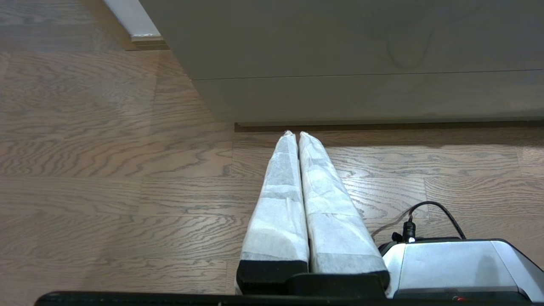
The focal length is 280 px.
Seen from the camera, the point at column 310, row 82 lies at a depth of 63.7cm.
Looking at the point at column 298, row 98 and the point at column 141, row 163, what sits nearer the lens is the point at column 298, row 98.
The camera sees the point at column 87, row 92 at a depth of 104.6cm.
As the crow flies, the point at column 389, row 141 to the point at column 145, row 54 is 96.2cm.
